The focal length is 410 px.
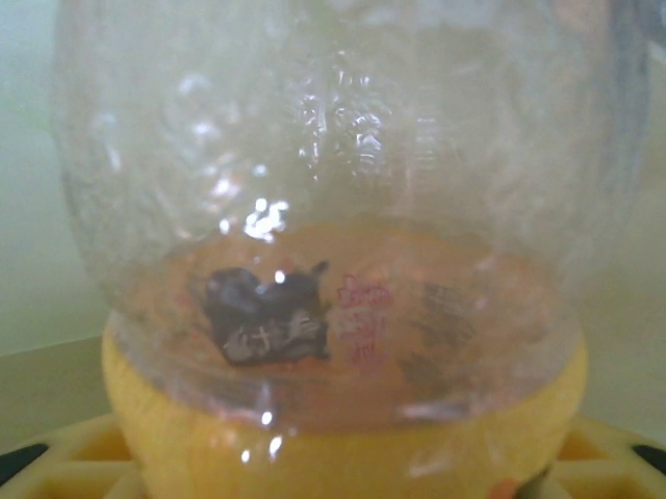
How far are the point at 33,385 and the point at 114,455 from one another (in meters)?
0.273

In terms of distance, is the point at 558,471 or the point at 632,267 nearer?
the point at 558,471

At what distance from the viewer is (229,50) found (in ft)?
0.747

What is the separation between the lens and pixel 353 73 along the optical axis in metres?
0.235

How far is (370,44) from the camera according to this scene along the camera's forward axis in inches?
8.96

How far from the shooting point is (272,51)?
0.231 m

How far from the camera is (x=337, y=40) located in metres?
0.228

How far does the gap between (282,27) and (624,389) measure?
36.7 cm

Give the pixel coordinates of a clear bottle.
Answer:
(333, 208)

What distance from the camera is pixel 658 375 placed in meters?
0.332

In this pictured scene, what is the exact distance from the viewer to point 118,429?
0.243 ft

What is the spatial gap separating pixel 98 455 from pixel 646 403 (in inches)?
15.52

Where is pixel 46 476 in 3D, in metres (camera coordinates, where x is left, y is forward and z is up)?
(0.040, 0.057, -0.032)

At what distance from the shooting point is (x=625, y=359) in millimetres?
338

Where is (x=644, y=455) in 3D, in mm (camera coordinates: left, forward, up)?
(-47, 61, -31)

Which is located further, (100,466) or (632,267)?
(632,267)

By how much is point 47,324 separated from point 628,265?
1.611ft

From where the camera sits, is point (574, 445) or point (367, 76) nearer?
point (574, 445)
